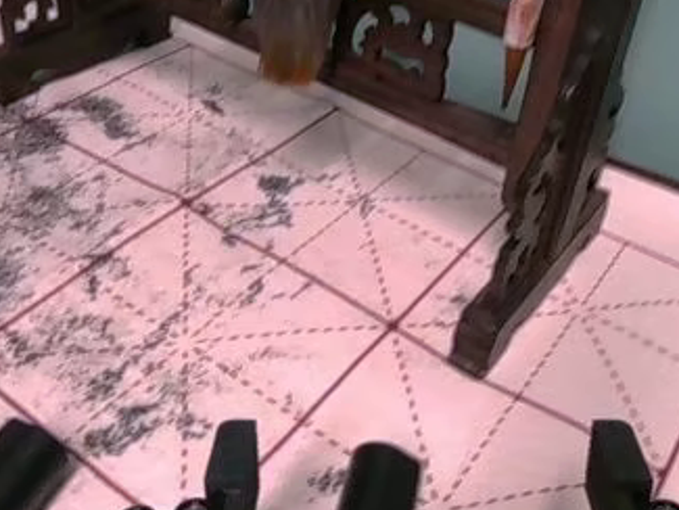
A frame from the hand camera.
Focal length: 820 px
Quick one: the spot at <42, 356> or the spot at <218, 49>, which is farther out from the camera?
The spot at <218, 49>.
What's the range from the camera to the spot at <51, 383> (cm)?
~26.7 cm.
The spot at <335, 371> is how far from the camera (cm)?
~27.5 cm.
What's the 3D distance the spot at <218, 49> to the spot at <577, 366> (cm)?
~25.7 cm.
